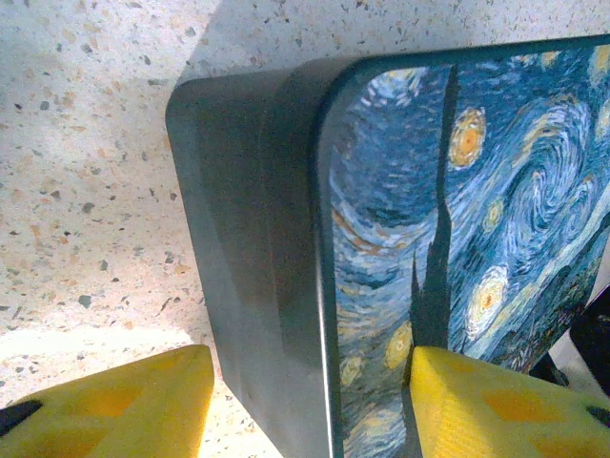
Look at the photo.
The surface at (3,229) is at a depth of 93 millimeters.
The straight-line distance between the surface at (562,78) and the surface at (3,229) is 147 millimeters.
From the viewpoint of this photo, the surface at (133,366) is 76 millimeters away.
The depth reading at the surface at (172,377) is 72 millimeters.
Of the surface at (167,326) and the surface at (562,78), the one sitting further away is the surface at (167,326).
